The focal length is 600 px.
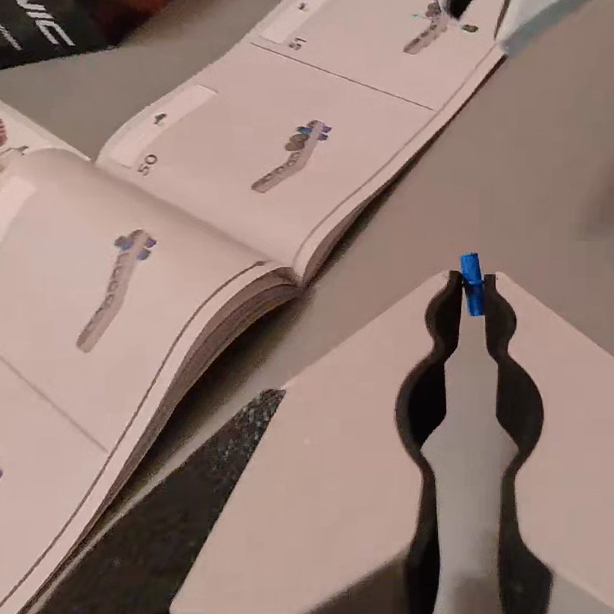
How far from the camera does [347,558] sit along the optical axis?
7.0 centimetres

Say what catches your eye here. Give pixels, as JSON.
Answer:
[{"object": "small blue pin", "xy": [470, 287]}]

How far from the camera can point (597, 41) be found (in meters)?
0.239

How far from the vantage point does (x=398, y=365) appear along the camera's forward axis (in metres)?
0.102

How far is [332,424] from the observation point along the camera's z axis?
0.300 ft

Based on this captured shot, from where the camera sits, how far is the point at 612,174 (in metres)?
0.203
